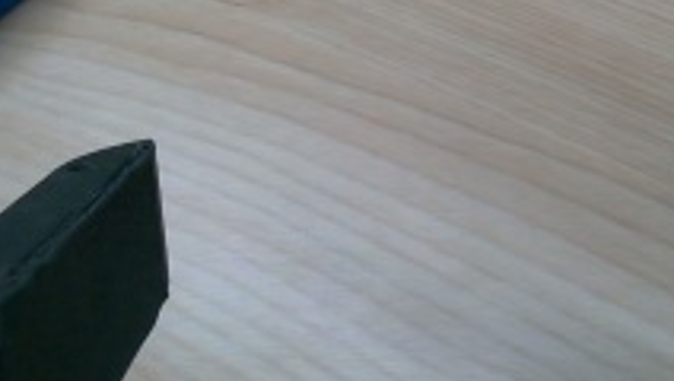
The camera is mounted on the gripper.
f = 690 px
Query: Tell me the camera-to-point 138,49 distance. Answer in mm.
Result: ~188 mm
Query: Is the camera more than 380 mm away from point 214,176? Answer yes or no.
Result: No
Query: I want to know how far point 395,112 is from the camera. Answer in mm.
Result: ~165 mm
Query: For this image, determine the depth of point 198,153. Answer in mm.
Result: ~167 mm
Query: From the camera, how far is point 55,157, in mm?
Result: ~173 mm
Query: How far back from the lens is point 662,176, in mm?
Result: ~147 mm
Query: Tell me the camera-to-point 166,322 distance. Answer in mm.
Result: ~147 mm
